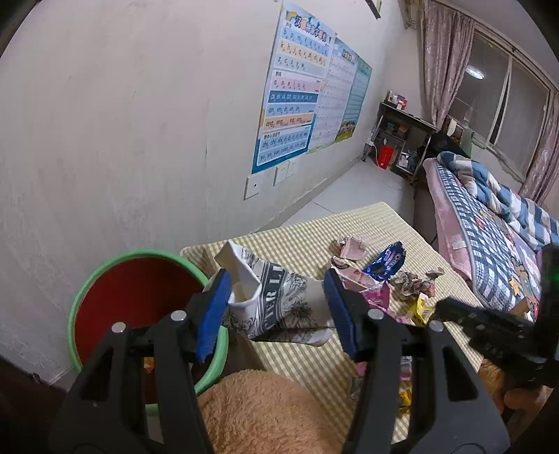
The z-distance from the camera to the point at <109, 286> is 268 mm.
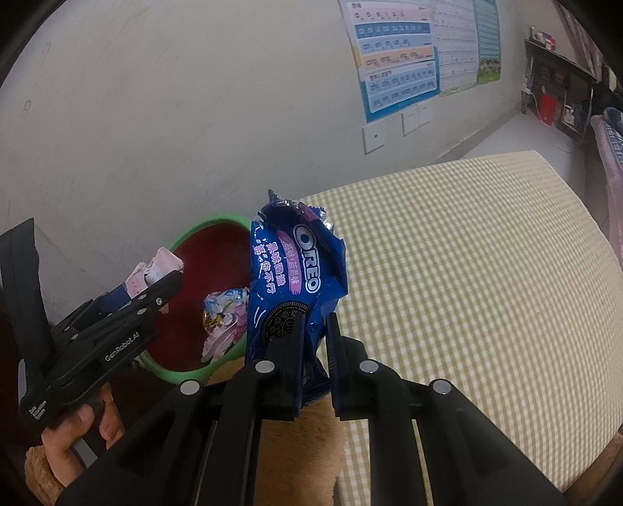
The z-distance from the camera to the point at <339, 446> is 156 mm.
